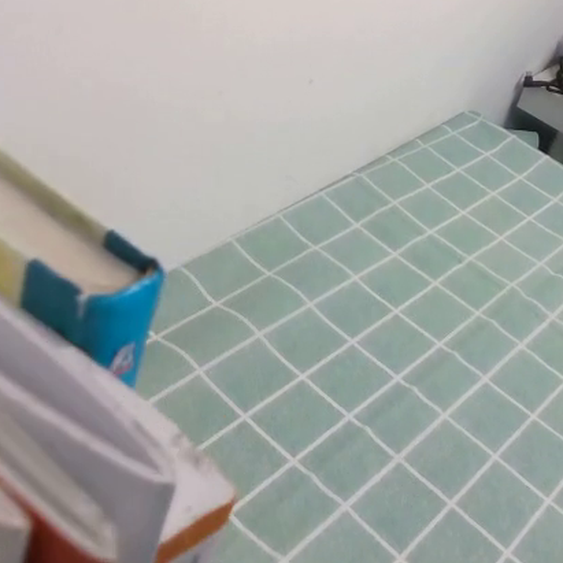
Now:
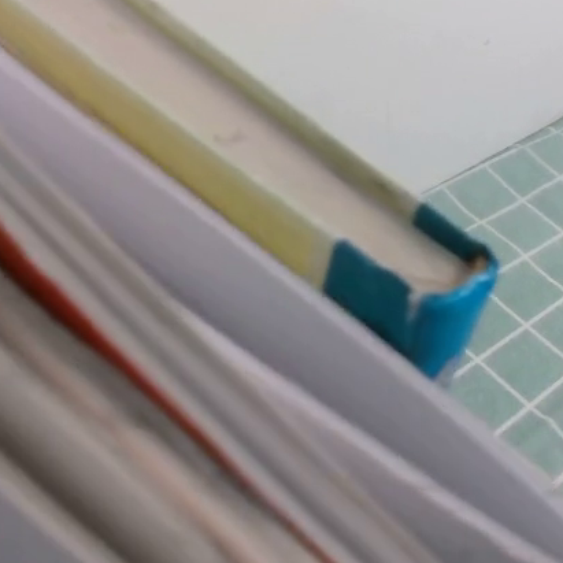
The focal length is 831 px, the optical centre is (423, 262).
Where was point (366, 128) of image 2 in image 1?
[190, 164]
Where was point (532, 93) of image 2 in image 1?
[363, 126]
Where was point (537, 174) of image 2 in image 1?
[372, 200]
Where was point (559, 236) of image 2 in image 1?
[390, 257]
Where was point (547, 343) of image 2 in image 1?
[370, 356]
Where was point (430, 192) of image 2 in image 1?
[267, 221]
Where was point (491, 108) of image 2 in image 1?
[322, 141]
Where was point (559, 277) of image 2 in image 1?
[387, 295]
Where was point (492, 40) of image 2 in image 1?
[313, 80]
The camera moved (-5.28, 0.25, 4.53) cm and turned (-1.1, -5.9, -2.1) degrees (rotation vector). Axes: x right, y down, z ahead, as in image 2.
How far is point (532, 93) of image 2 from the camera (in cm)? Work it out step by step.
Match in image 1: (363, 126)
Lens distortion: small
Corrected for the turn = (363, 126) rotated by (1.1, 5.9, 2.1) degrees = (454, 109)
Shift in x = 454 − 532 = -78 px
Pixels from centre = 454 − 423 = 31 px
Depth = (focal length × move right − pixels from centre × move ahead) ÷ shift = (831 × (-5.28) − 31 × 4.53) ÷ (-78) = (-4387.68 − 140.43) ÷ (-78) = -4528.11 ÷ (-78) = 58.1 cm
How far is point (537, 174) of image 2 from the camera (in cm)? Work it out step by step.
Match in image 1: (372, 200)
Lens distortion: small
Corrected for the turn = (372, 200) rotated by (1.1, 5.9, 2.1) degrees = (460, 184)
Shift in x = 460 − 537 = -77 px
Pixels from centre = 460 − 423 = 37 px
Depth = (focal length × move right − pixels from centre × move ahead) ÷ shift = (831 × (-5.28) − 37 × 4.53) ÷ (-77) = (-4387.68 − 167.61) ÷ (-77) = -4555.29 ÷ (-77) = 59.2 cm
